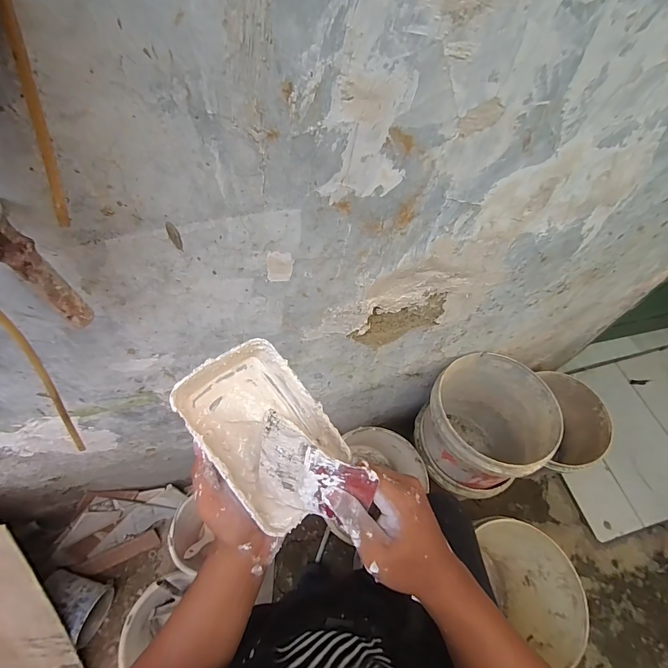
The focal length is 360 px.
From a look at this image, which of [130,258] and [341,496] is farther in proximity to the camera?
[130,258]

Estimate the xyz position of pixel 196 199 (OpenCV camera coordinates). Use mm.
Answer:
(-152, -147, 401)

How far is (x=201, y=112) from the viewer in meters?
0.328

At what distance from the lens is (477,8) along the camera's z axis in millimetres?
322

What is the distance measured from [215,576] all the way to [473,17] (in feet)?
1.820

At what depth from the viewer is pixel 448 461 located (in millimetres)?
1017

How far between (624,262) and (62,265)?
107.9cm

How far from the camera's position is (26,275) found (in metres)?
0.371

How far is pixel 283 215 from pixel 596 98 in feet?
1.318

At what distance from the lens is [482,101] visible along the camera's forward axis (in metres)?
0.397

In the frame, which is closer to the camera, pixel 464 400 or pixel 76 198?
pixel 76 198

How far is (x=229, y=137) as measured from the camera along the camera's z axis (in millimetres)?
354

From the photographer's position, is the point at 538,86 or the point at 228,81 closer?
the point at 228,81

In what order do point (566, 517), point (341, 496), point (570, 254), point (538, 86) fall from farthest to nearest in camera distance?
point (566, 517)
point (570, 254)
point (538, 86)
point (341, 496)

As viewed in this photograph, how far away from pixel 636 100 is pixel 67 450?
47.27 inches

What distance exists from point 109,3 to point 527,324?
1027mm

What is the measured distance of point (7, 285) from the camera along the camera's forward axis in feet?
1.418

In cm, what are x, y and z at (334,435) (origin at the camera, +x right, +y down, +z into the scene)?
(0.1, 10.7, 38.5)

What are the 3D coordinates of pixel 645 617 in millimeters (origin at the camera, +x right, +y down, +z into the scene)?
(1096, 997, 1284)

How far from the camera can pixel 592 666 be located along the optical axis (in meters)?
1.199

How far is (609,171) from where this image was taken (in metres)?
0.551

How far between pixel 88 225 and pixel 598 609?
1849mm

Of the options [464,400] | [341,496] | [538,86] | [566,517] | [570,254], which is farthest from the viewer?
[566,517]
